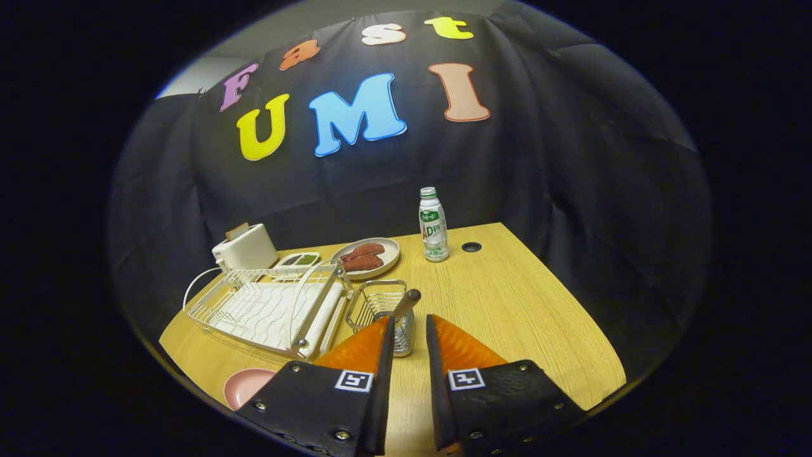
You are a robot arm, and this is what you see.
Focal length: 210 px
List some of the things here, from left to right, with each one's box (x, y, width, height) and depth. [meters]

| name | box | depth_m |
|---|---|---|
| white dish rack | [183, 260, 171, 102] | 0.382 |
| white toaster | [212, 223, 66, 50] | 0.529 |
| colorful foam letter | [308, 73, 99, 84] | 0.532 |
| white plate | [331, 237, 69, 44] | 0.569 |
| reddish brown sweet potato | [343, 254, 40, 18] | 0.525 |
| dark handled utensil | [391, 289, 30, 37] | 0.161 |
| white green bottle | [419, 187, 30, 75] | 0.460 |

